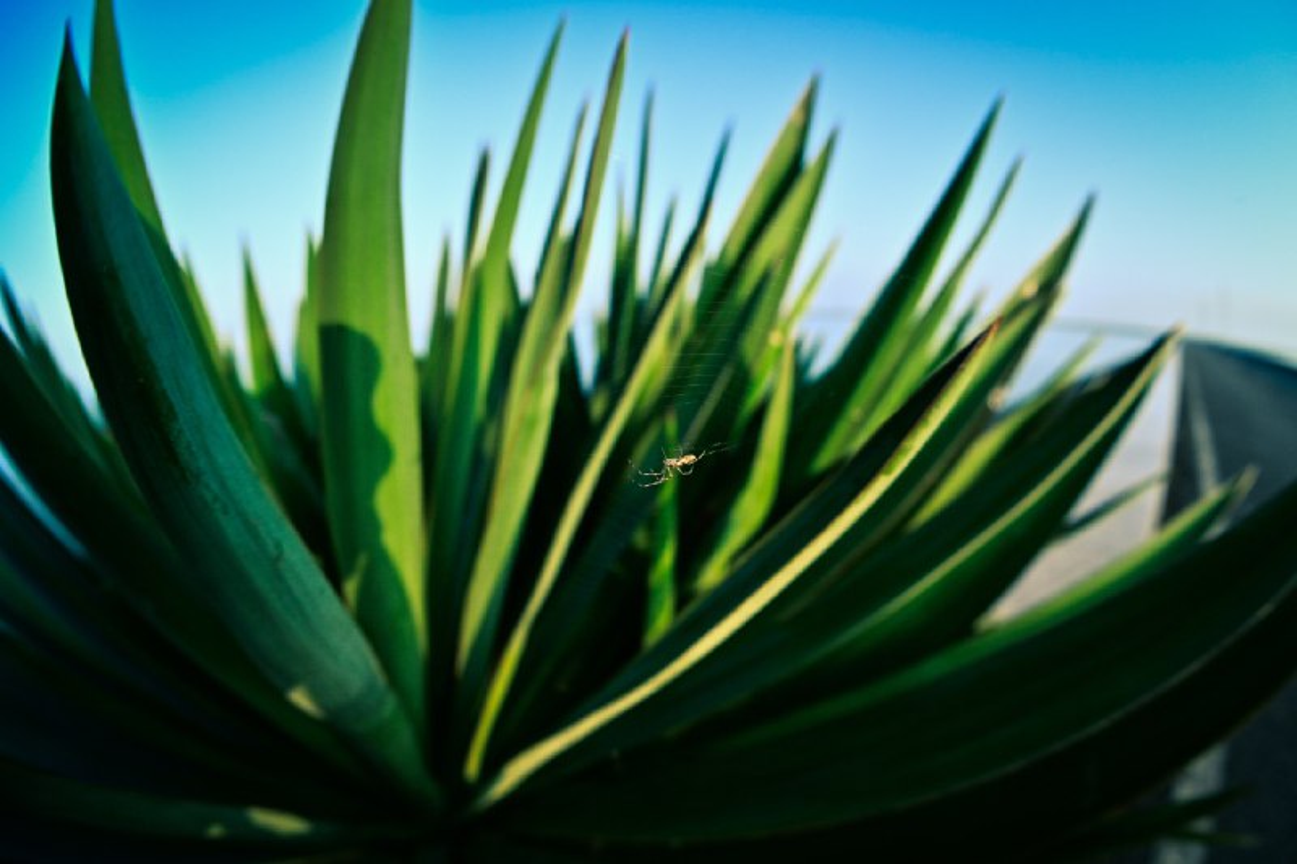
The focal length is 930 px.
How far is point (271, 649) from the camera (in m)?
0.239
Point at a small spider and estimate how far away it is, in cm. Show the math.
Pixel: (675, 466)
Edge pixels: (636, 482), (725, 446)
Apparent size = sqrt((725 - 636)**2 + (482 - 446)**2) = 96 px
True size ~ 2.9 cm
Distance = focal length * true size / apparent size = 930 * 2.9 / 96 = 28.1 cm
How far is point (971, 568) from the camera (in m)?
0.319
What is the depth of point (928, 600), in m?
0.328
